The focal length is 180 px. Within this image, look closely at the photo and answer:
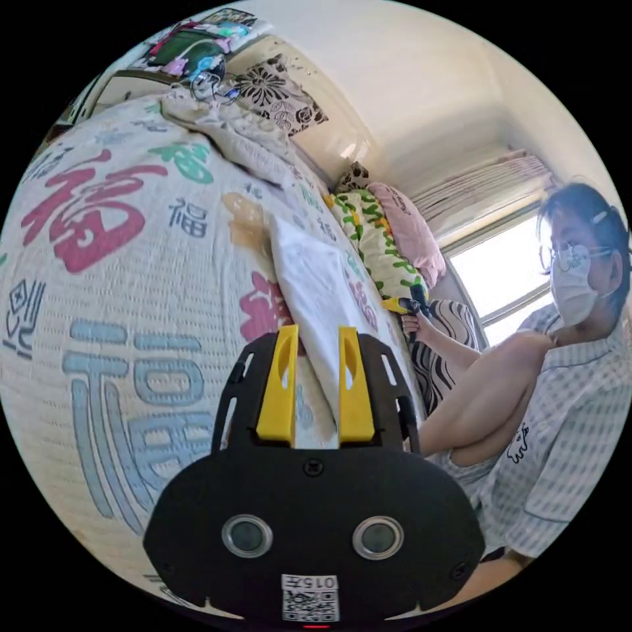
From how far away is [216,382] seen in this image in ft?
0.486

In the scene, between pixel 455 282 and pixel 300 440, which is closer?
pixel 300 440

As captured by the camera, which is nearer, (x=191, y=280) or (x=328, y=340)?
(x=191, y=280)

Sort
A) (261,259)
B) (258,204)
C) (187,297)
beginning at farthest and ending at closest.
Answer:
(258,204)
(261,259)
(187,297)

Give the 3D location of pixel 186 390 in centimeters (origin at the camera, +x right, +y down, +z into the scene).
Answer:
(-11.0, 5.6, 12.3)

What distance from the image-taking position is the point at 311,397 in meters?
0.239

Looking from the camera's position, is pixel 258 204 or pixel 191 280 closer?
pixel 191 280

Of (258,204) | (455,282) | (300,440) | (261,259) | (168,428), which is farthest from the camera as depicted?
(455,282)

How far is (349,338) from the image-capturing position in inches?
4.19

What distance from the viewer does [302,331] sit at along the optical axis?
0.917ft

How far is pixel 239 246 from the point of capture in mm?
244

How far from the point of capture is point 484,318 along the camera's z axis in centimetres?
118.2

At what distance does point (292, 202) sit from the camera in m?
0.504

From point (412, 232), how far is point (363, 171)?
0.727 meters

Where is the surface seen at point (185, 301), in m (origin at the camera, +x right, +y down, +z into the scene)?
(-0.131, -0.019, 0.151)

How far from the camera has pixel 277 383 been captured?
7.9 centimetres

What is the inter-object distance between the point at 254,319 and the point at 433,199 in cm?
188.9

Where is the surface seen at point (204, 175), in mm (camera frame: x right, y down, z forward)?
(-208, -264, 229)

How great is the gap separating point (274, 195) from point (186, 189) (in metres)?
0.287

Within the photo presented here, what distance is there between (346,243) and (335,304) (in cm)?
52.0

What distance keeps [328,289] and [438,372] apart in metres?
0.776

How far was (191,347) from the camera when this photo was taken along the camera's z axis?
0.141 metres

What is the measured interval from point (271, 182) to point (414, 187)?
66.47 inches
